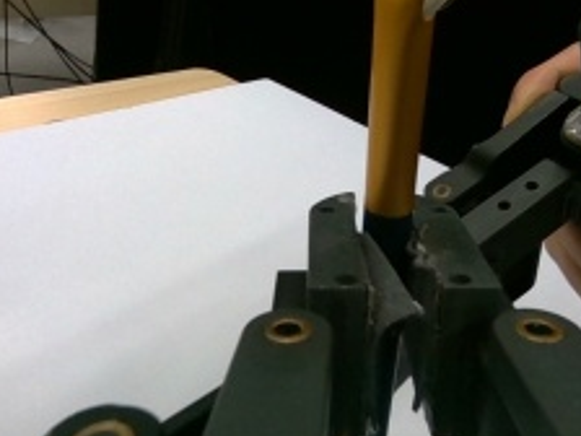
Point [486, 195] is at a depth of 17 cm.
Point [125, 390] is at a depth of 27 cm.
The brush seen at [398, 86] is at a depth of 8 cm.
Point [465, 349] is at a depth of 8 cm.
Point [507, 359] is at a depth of 6 cm.
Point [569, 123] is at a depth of 16 cm.
